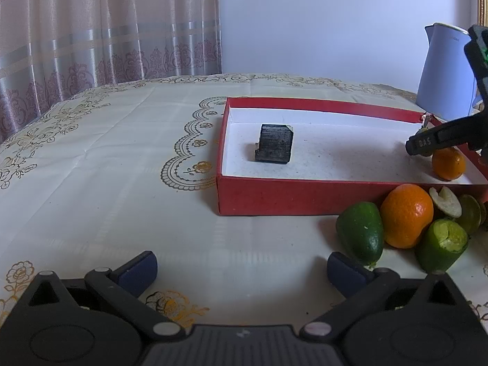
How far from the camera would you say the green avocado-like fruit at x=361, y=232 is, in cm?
14.4 cm

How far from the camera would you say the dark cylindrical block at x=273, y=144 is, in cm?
22.6 cm

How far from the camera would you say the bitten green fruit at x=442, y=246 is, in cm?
12.5 cm

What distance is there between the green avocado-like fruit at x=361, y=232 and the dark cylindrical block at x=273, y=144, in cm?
11.5 cm

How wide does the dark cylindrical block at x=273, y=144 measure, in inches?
1.2 in

